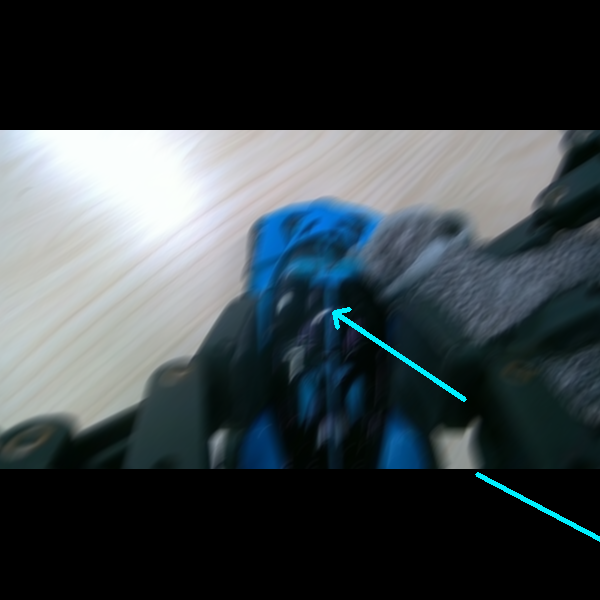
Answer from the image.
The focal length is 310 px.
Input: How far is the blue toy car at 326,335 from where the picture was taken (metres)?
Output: 0.09 metres
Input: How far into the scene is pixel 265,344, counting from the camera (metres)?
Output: 0.09 metres
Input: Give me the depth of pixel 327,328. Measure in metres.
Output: 0.09 metres
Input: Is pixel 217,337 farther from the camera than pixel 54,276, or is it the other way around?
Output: Pixel 54,276
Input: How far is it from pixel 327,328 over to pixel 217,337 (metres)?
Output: 0.03 metres
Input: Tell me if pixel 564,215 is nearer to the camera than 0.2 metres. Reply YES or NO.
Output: YES
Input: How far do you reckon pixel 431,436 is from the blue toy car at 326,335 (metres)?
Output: 0.04 metres
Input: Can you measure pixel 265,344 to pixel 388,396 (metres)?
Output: 0.04 metres
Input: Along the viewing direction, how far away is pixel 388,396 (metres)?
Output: 0.08 metres
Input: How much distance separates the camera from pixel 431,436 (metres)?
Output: 0.08 metres
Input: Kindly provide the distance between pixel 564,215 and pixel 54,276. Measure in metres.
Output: 0.22 metres
